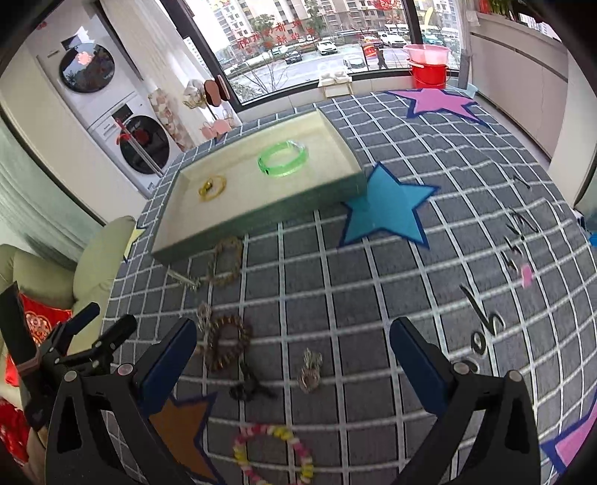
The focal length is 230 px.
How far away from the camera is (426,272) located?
174mm

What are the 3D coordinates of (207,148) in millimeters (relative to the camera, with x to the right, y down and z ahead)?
(-201, -252, 476)

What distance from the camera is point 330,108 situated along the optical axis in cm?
38.6

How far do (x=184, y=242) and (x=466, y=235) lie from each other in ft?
1.020

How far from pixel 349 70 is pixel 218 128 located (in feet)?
4.003

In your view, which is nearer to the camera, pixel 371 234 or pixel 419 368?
pixel 419 368

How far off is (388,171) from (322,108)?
0.825 feet

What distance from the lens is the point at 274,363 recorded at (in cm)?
17.8

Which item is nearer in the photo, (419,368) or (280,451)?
(419,368)

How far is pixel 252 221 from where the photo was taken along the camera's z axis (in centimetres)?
25.0

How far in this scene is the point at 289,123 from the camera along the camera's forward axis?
348 mm

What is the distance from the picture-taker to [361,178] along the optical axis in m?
0.220

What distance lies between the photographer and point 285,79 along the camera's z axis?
5.211 ft

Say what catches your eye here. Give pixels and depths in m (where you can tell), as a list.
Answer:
- brown bead bracelet (226,341)
- green bangle (283,161)
- yellow cord bracelet (212,187)
- shallow cream tray (258,220): 0.250 m
- tan rope bracelet (225,263)
- pink-yellow bead bracelet (274,453)

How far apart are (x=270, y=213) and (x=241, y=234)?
0.156 feet

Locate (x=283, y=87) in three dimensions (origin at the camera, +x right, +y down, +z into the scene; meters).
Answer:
(-0.076, -1.492, 1.651)

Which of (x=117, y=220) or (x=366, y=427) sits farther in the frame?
(x=117, y=220)

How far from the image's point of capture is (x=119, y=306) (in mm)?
294
